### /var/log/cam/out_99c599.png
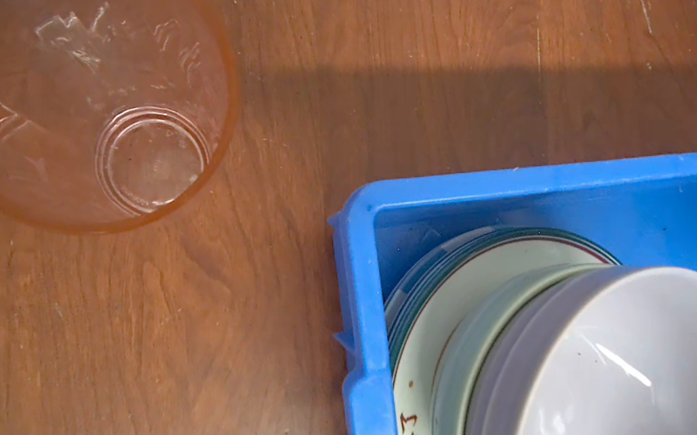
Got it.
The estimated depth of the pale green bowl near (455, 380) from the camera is 20.5 centimeters.
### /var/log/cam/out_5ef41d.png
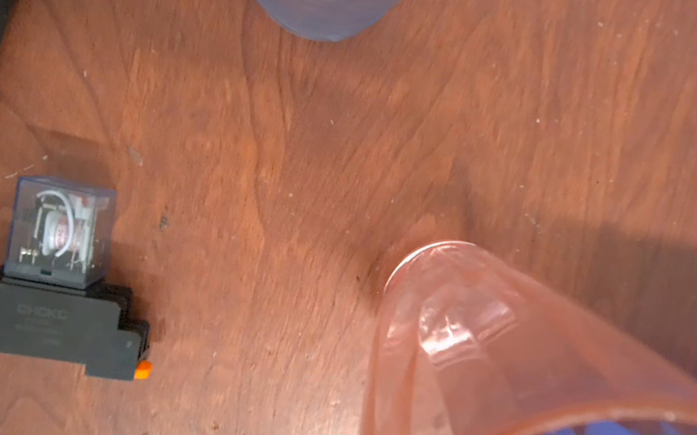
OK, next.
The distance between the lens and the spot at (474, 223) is 21.7 centimeters.
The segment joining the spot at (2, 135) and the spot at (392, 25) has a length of 16.1 centimeters.
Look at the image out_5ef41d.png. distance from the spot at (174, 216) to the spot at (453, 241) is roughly 12.5 centimeters
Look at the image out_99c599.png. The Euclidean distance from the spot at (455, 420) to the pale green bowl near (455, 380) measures 1.6 centimeters.
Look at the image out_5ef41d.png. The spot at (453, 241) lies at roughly 21.5 centimeters from the camera.
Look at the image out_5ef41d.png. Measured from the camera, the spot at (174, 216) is 19.5 centimeters away.
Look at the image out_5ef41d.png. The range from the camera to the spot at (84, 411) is 19.8 centimeters.
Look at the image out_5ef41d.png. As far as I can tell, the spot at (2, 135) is 18.2 centimeters from the camera.
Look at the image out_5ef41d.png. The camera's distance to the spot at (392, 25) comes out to 20.0 centimeters.
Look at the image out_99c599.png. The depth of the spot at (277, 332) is 27.9 centimeters.
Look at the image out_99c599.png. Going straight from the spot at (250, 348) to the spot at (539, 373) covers 17.2 centimeters.
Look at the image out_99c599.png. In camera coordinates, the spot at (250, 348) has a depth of 27.5 centimeters.
